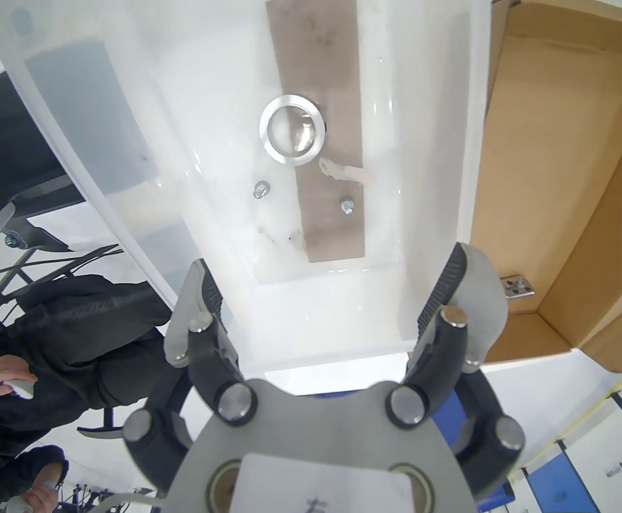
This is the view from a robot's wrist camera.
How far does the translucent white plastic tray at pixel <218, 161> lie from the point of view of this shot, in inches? Estimated at 7.6 inches.
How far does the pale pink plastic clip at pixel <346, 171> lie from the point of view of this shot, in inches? Estimated at 8.1 inches.
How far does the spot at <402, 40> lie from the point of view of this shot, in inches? Estimated at 6.2 inches.
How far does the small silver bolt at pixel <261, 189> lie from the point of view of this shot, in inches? Estimated at 8.2 inches.
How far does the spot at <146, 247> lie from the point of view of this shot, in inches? Estimated at 5.4 inches.
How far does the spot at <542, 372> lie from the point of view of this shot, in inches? Estimated at 71.3 inches.
